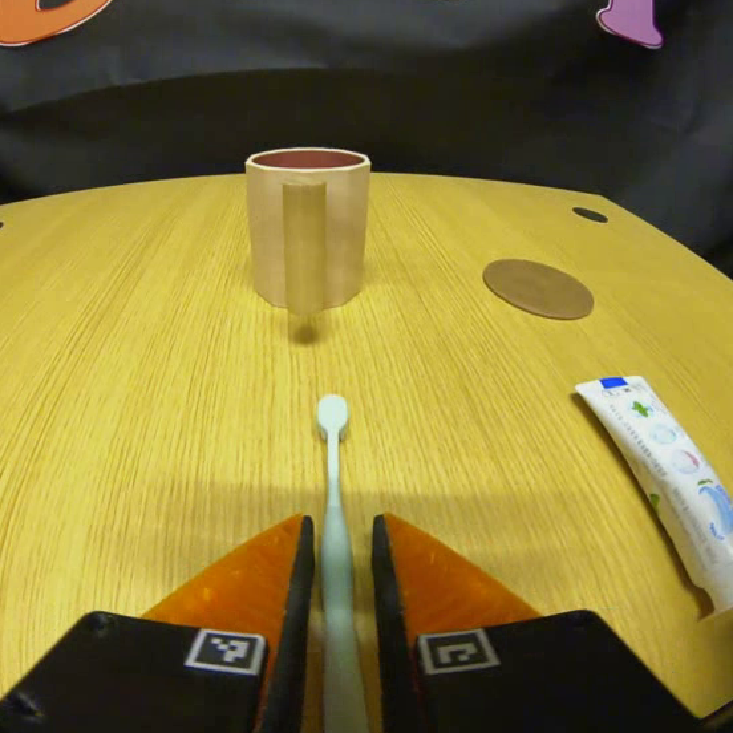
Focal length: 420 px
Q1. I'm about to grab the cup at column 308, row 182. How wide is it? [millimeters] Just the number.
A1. 68

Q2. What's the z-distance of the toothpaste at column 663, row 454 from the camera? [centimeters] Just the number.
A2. 16.4

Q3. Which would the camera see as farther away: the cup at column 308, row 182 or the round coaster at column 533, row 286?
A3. round coaster

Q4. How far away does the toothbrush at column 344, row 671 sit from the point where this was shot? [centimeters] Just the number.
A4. 9.2

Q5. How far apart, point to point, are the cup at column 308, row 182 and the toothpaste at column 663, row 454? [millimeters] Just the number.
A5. 242

